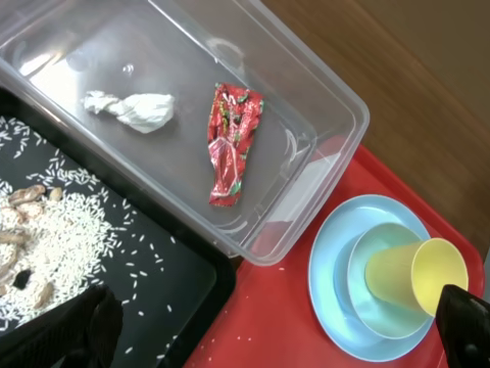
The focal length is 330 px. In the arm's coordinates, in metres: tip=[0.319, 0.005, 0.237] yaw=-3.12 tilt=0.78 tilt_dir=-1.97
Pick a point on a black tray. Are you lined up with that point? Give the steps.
Black tray: pixel (193, 285)
Spot straight below the gripper: (181, 276)
Gap right in the image ≈ 0.012 m
Gap up in the image ≈ -0.008 m
Image right, in the arm's axes = (cos(yaw), sin(yaw)) = (cos(-3.12), sin(-3.12)) = (-1.000, -0.022)
Image up, in the arm's axes = (-sin(yaw), cos(yaw)) = (0.022, -1.000)
Move = gap right × image right + gap up × image up = 0.012 × (-1.000, -0.022) + (-0.008) × (0.022, -1.000) = (-0.012, 0.008) m
New position = tip + move = (0.319, 0.005) + (-0.012, 0.008) = (0.307, 0.013) m
Distance to move = √((-0.012)² + 0.008²) = 0.014 m
Lined up (within 0.02 m)? 0.014 < 0.02, so yes
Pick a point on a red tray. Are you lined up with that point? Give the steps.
Red tray: pixel (265, 333)
Spot straight below the gripper: (181, 276)
Gap right in the image ≈ 0.087 m
Gap up in the image ≈ -0.056 m
Image right, in the arm's axes = (cos(yaw), sin(yaw)) = (cos(-3.12), sin(-3.12)) = (-1.000, -0.022)
Image up, in the arm's axes = (-sin(yaw), cos(yaw)) = (0.022, -1.000)
Move = gap right × image right + gap up × image up = 0.087 × (-1.000, -0.022) + (-0.056) × (0.022, -1.000) = (-0.088, 0.054) m
New position = tip + move = (0.319, 0.005) + (-0.088, 0.054) = (0.231, 0.059) m
Distance to move = √((-0.088)² + 0.054²) = 0.103 m
Lined up (within 0.02 m)? 0.103 ≥ 0.02, so no
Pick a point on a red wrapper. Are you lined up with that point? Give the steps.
Red wrapper: pixel (236, 110)
Spot straight below the gripper: (181, 276)
Gap right in the image ≈ 0.043 m
Gap up in the image ≈ 0.174 m
Image right, in the arm's axes = (cos(yaw), sin(yaw)) = (cos(-3.12), sin(-3.12)) = (-1.000, -0.022)
Image up, in the arm's axes = (-sin(yaw), cos(yaw)) = (0.022, -1.000)
Move = gap right × image right + gap up × image up = 0.043 × (-1.000, -0.022) + 0.174 × (0.022, -1.000) = (-0.039, -0.175) m
New position = tip + move = (0.319, 0.005) + (-0.039, -0.175) = (0.280, -0.170) m
Distance to move = √((-0.039)² + (-0.175)²) = 0.179 m
Lined up (within 0.02 m)? 0.179 ≥ 0.02, so no
